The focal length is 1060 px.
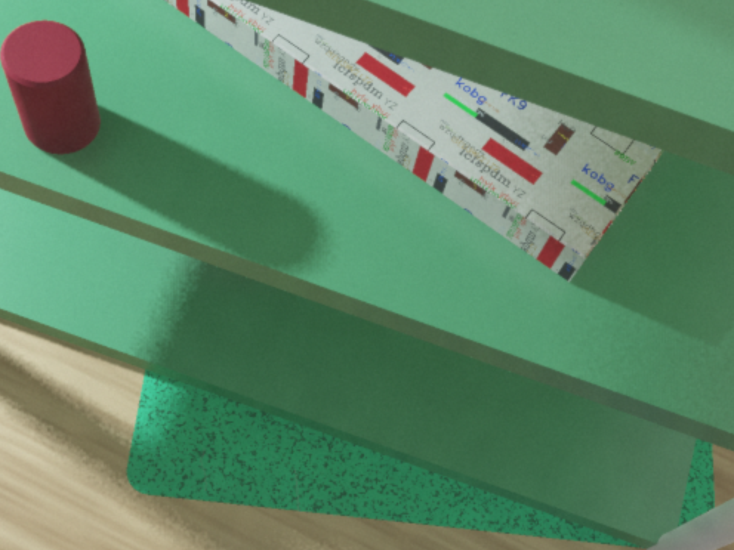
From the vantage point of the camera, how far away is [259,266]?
372 millimetres

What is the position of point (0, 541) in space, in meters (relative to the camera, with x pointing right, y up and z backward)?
(-0.166, -0.121, -0.483)

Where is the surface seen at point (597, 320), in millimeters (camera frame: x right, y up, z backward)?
(82, -16, -376)

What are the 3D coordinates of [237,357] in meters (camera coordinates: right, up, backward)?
(-0.063, -0.040, -0.516)

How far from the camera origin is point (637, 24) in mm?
237

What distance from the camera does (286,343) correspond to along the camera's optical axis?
0.522 metres

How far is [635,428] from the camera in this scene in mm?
524

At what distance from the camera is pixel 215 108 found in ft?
1.294

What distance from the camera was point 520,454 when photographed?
51.1 cm

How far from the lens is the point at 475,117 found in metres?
0.381

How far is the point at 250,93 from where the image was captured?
399mm

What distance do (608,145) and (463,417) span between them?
0.182 metres

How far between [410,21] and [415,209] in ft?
0.515

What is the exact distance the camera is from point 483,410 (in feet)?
1.702
